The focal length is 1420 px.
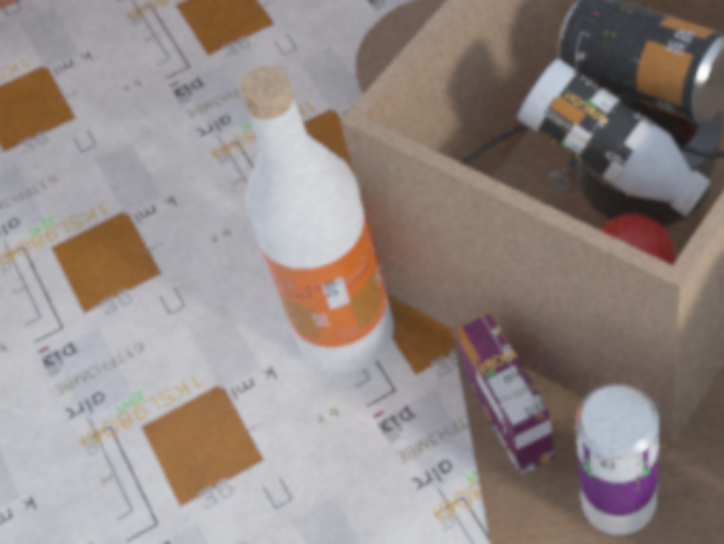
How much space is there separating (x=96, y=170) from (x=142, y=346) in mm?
190

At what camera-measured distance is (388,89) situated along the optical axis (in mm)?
971

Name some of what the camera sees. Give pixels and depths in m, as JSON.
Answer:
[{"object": "bottle", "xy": [610, 138], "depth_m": 0.960}]

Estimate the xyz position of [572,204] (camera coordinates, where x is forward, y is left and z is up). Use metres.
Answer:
(1.155, -0.173, 0.055)

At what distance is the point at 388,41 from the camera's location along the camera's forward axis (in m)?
1.27

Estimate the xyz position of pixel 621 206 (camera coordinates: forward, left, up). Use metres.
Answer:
(1.069, -0.197, 0.050)

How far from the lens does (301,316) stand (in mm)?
1047

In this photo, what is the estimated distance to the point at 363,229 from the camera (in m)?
1.00

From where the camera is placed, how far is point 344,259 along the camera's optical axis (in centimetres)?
99.1

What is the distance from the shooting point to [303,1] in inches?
52.50

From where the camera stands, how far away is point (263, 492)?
1066 mm

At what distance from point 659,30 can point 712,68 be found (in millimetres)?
49

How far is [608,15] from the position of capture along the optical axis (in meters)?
1.02
